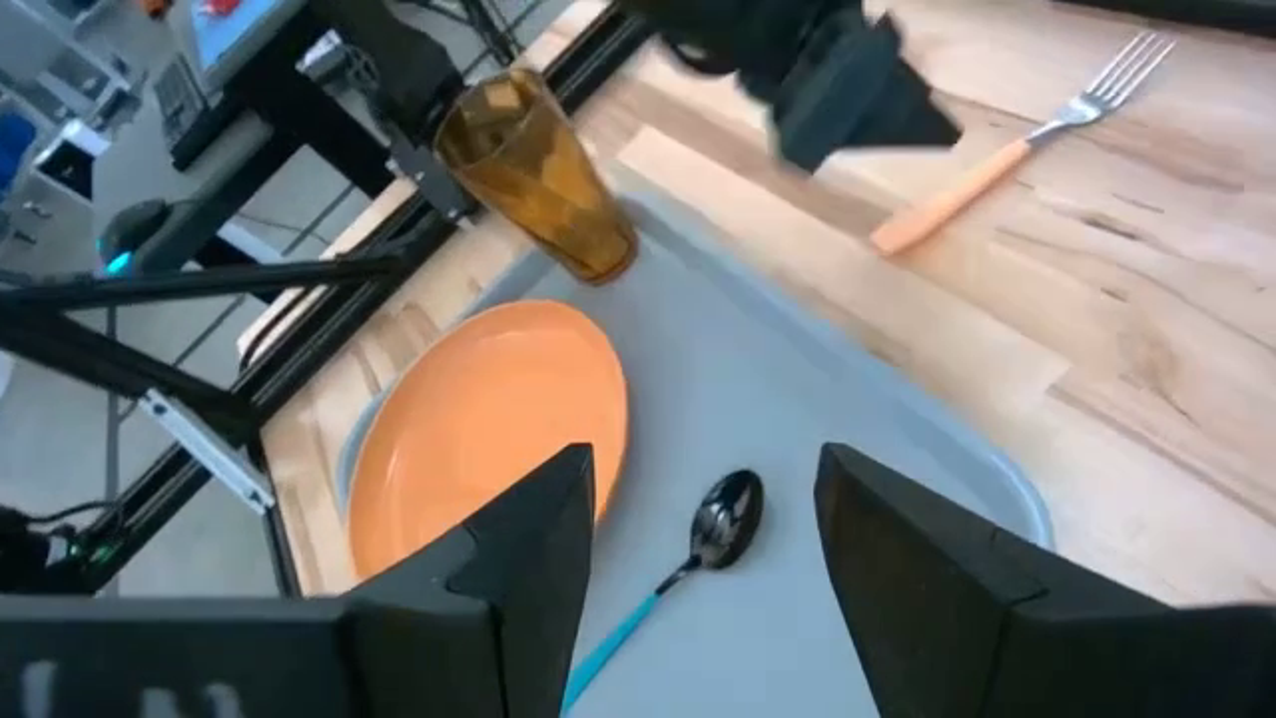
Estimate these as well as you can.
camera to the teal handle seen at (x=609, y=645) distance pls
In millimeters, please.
The teal handle seen at (x=609, y=645) sits about 383 mm away.
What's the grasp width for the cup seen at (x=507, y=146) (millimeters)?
It's about 76 mm across.
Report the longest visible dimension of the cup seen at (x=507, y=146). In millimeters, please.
close to 172 mm
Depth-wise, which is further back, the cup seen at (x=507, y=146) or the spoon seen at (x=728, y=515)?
I think the cup.
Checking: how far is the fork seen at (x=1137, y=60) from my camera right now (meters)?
The fork seen at (x=1137, y=60) sits about 0.403 m away.
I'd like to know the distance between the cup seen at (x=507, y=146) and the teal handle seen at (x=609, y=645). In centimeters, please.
Straight line: 31.8 cm.
